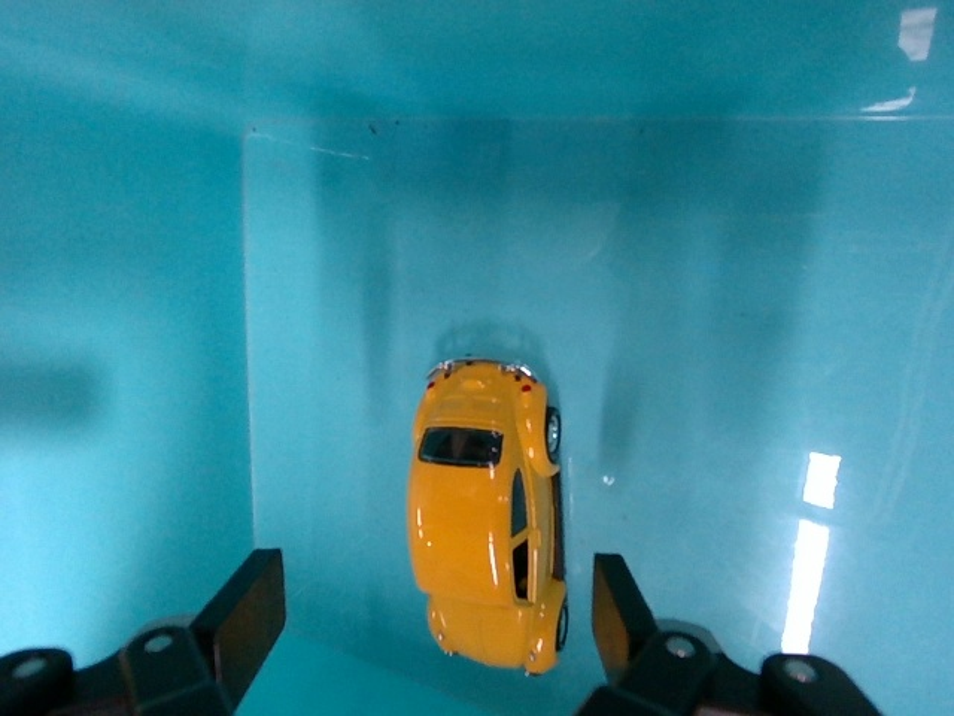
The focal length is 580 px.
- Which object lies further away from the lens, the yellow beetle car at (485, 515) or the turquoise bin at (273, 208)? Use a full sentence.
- Of the yellow beetle car at (485, 515) and the turquoise bin at (273, 208), the one with the larger depth is the turquoise bin.
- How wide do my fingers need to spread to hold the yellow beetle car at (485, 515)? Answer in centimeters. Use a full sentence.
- The yellow beetle car at (485, 515) measures 5.1 cm across.
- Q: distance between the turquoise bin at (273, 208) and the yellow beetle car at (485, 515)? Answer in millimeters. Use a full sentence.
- Measured point to point, the turquoise bin at (273, 208) and the yellow beetle car at (485, 515) are 141 mm apart.
